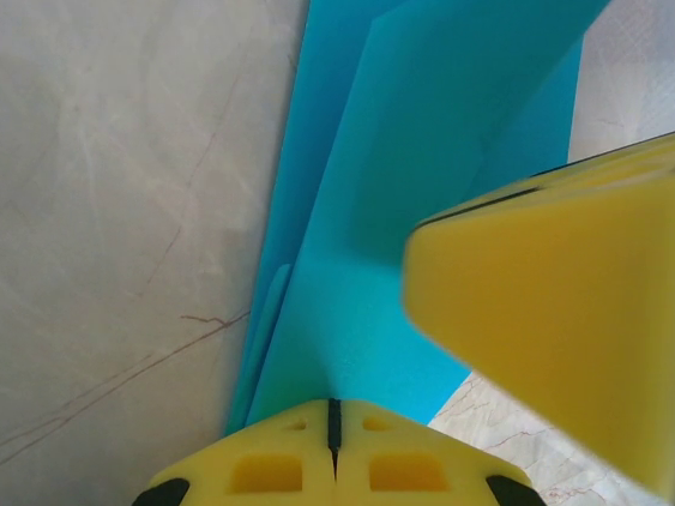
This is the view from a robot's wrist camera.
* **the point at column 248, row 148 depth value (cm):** 7
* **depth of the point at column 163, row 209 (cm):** 7
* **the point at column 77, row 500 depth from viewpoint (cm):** 7
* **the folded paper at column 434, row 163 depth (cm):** 10
